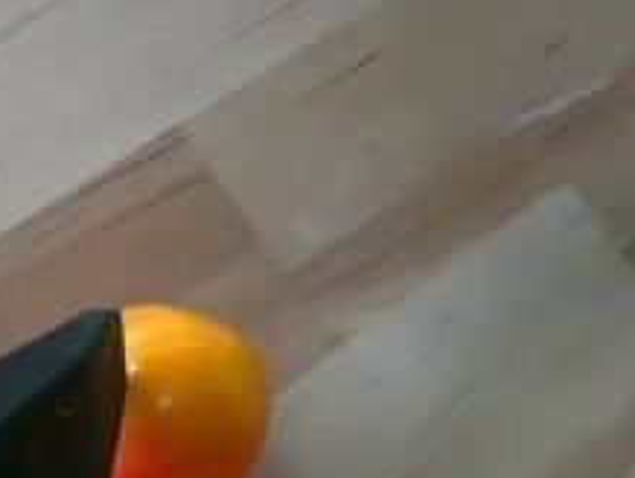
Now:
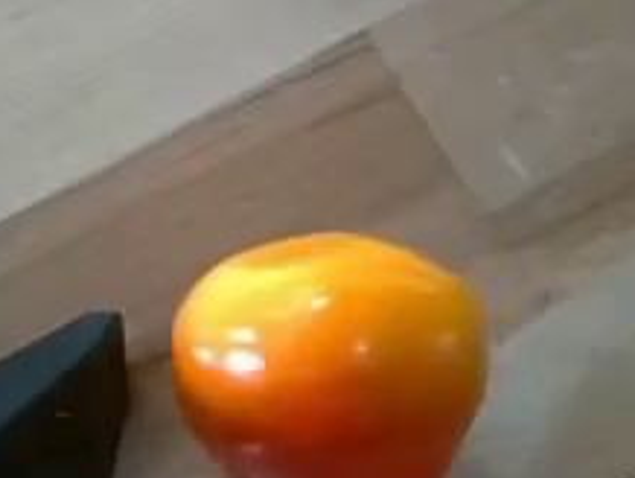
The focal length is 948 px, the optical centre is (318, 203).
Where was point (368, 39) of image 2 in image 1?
[184, 132]
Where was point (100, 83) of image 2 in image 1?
out of view
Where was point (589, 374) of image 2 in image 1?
[371, 397]
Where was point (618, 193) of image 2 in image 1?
[394, 247]
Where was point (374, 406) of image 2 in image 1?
[166, 448]
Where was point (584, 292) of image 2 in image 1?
[366, 331]
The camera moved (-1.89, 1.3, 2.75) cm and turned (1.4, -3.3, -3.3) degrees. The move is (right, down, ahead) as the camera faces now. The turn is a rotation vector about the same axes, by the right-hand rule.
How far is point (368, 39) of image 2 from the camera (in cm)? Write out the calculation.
Same point in image 1: (184, 132)
Lens distortion: small
Corrected for the turn = (184, 132) rotated by (-1.4, 3.3, 3.3) degrees = (243, 150)
Parallax in x = 243 - 368 = -125 px
Pixels from centre = 243 - 318 = -75 px
Depth = (focal length * move right - pixels from centre * move ahead) / parallax = (948 * (-1.89) - (-75) * 2.75) / (-125) = (-1791.72 - (-206.25)) / (-125) = -1585.47 / (-125) = 12.7 cm
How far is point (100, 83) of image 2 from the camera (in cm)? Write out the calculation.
Same point in image 1: out of view, so can't triangulate
Depth: about 11.7 cm
